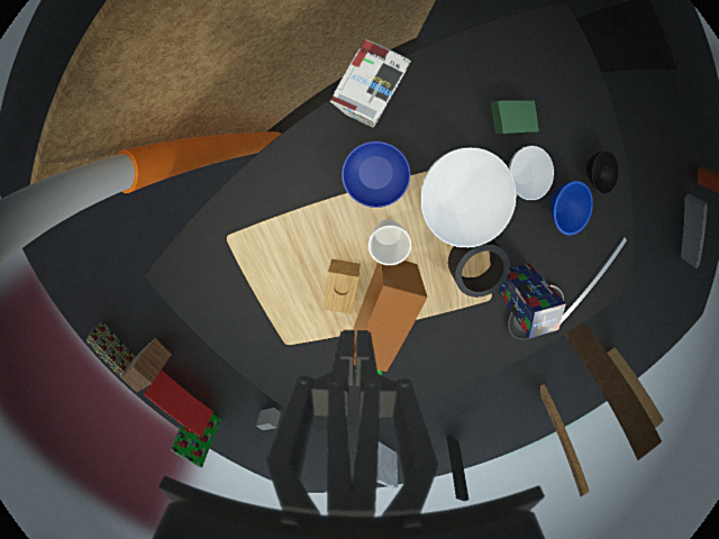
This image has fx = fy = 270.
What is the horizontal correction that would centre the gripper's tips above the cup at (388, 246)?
about 4.7 cm
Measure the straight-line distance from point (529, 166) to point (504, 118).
about 9.8 cm
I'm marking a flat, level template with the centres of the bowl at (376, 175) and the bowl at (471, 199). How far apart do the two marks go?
about 13.2 cm
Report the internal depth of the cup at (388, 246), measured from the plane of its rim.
about 5.1 cm
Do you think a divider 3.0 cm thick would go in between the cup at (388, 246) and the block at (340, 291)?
yep
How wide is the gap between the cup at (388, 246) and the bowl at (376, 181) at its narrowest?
about 2.2 cm
